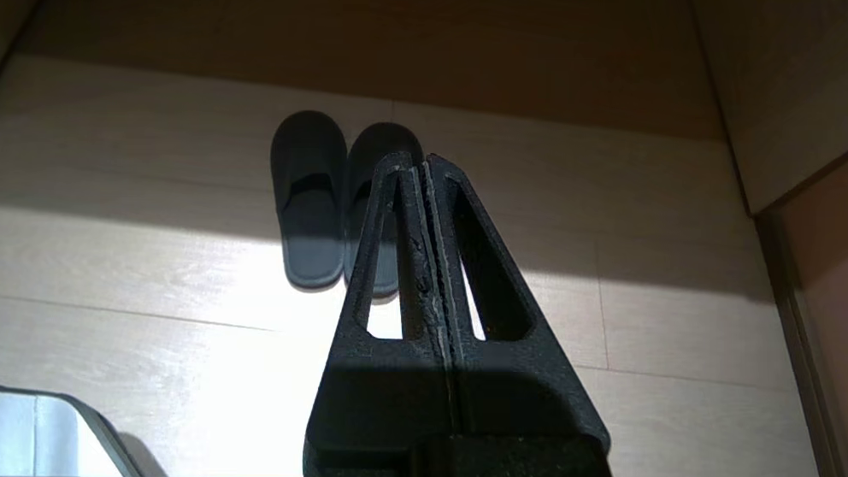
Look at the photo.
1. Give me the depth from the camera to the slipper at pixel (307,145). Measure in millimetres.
771 millimetres
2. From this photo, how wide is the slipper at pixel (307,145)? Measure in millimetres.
89 millimetres
